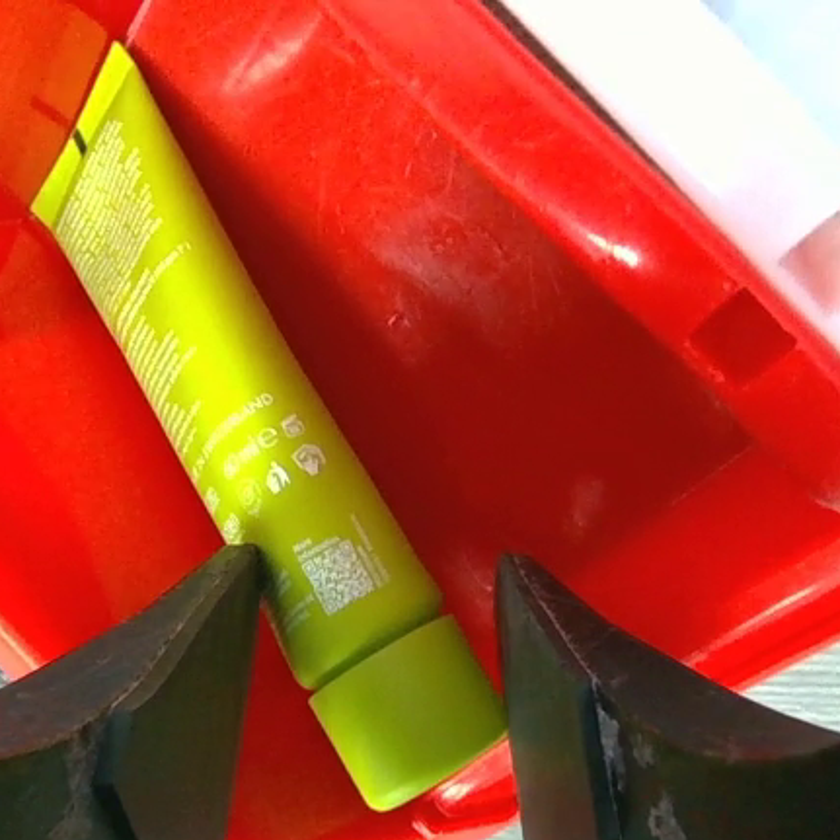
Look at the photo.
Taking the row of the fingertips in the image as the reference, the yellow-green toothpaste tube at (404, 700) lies below it.
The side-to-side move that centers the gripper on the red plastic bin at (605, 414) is 4.5 cm right.
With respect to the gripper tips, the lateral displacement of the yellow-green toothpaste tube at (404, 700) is 0.6 cm right.
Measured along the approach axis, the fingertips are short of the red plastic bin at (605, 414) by 3.0 cm.
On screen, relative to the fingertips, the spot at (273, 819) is lower.
